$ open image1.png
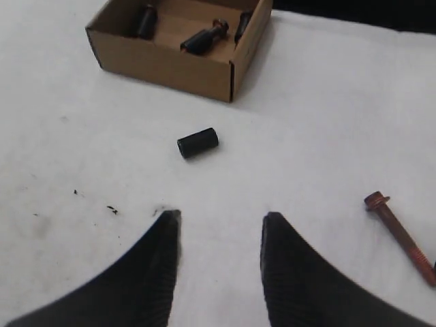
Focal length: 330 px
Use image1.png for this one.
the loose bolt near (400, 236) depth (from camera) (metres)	0.245
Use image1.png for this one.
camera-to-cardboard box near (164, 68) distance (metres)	0.322
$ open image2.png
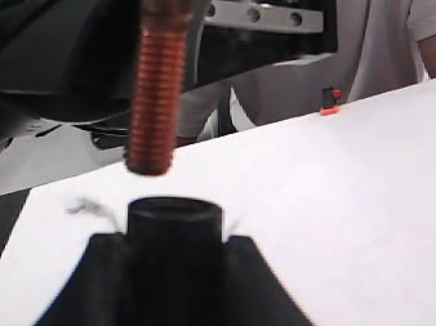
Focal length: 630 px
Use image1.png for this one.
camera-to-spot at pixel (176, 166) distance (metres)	0.289
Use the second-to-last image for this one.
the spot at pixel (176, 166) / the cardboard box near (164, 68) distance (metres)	0.100
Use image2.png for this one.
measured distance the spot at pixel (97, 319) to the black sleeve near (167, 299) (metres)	0.021
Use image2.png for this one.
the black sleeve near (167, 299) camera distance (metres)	0.105
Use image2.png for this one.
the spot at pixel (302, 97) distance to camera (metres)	0.759
